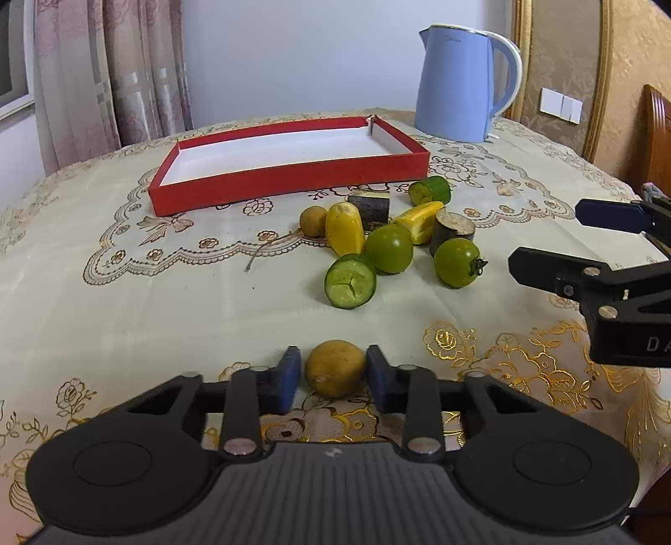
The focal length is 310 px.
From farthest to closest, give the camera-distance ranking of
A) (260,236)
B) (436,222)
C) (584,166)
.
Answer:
1. (584,166)
2. (260,236)
3. (436,222)

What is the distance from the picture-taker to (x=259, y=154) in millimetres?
416

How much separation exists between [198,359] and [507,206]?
34.7cm

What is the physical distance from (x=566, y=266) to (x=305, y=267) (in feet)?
0.57

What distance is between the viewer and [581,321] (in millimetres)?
180

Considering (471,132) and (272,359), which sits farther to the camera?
(471,132)

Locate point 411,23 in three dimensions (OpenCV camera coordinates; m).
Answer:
(0.288, -0.935, 0.840)

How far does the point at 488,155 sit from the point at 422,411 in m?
0.52

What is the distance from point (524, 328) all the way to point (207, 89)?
1417mm

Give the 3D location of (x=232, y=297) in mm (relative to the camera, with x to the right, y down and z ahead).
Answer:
(-69, 13, 208)

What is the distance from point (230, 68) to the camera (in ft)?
3.42

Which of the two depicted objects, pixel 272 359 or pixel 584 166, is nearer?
pixel 272 359

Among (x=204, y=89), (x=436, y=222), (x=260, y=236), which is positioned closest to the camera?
(x=436, y=222)

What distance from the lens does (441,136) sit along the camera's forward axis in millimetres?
523

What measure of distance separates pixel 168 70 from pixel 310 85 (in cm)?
56.7

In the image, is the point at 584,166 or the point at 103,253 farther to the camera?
the point at 584,166

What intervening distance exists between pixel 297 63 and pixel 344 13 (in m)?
0.28

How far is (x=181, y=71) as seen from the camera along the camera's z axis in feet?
3.25

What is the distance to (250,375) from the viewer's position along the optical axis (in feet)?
0.32

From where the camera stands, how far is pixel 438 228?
9.01 inches

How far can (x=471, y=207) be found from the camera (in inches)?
12.37

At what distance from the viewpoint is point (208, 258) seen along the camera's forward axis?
241 millimetres

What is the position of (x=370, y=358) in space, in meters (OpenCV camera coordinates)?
(0.016, 0.034, 0.130)
